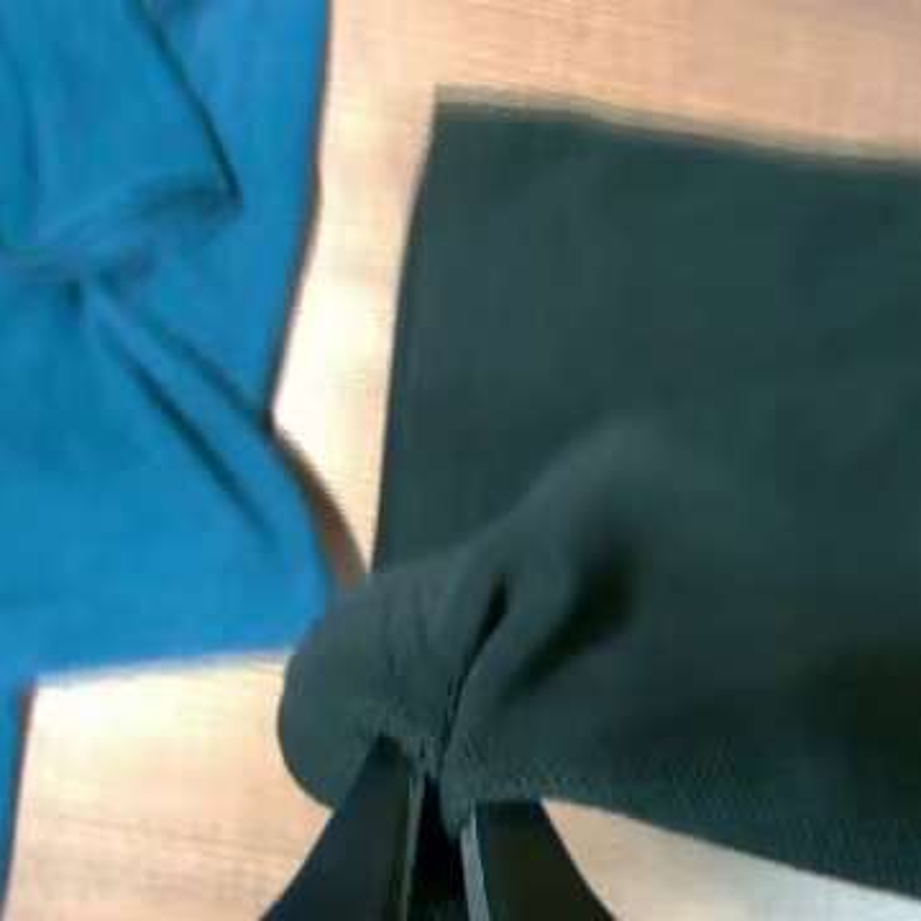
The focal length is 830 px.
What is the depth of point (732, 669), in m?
0.28
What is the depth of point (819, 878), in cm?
29.5
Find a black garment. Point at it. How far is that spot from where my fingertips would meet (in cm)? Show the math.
Where the fingertips would meet: at (440, 755), depth ≈ 9.5 cm
Black garment: at (814, 599), depth ≈ 28.9 cm
Ahead = object depth - fingertip depth = 28.9 - 9.5 = 19.4 cm
Right of the fingertips ≈ 12.9 cm
Down from the fingertips ≈ 1.4 cm
Distance = √(ahead² + right² + down²) = √(19.4² + 12.9² + 1.4²) = 23.3 cm
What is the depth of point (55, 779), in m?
0.29
